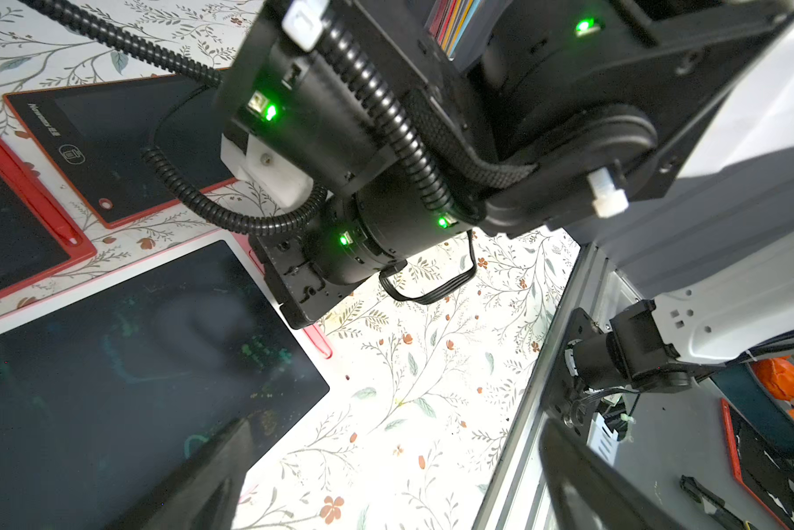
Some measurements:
Prompt: Tell me the distance from the viewpoint to the red stylus at pixel (68, 236). Reply in plain English.
Response: The red stylus at pixel (68, 236) sits about 0.225 meters away.

Prompt: how far should the hand go to the side and up or down to be in front of the red stylus at pixel (68, 236)
Reply in plain English.
Response: Correction is 0.247 meters to the left and 0.004 meters up.

